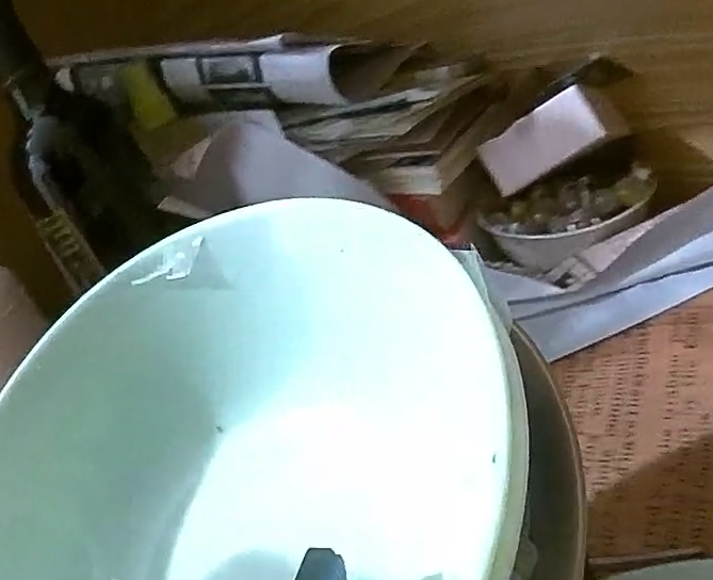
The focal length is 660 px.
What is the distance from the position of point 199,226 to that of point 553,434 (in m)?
0.102

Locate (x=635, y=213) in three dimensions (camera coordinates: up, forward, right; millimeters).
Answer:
(46, 338, 151)

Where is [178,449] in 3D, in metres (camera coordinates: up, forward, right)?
(-0.042, 0.174, -0.050)

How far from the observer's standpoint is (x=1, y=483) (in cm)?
15.3

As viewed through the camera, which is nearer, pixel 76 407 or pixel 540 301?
pixel 76 407

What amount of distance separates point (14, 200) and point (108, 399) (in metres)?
0.308

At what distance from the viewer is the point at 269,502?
0.513 feet

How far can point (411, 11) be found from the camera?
0.421 m

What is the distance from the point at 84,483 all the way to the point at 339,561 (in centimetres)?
9.3

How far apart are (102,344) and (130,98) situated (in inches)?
9.75

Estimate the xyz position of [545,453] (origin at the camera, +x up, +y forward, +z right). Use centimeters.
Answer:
(-2.6, 10.2, 3.1)

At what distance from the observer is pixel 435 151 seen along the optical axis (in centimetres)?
35.2

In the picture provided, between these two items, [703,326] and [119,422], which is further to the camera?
[703,326]

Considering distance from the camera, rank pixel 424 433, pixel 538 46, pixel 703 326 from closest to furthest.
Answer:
pixel 424 433, pixel 703 326, pixel 538 46

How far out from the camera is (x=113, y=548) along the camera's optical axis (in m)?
0.161

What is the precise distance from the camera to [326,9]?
1.468 feet

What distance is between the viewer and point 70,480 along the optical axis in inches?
6.46

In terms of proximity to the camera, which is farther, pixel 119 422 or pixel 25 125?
pixel 25 125

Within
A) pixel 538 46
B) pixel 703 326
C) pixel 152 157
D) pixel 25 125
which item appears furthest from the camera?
pixel 538 46

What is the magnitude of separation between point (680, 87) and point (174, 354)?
1.105ft

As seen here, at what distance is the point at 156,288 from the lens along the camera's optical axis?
0.559ft

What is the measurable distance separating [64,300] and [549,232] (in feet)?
1.074

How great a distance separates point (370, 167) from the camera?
368 mm
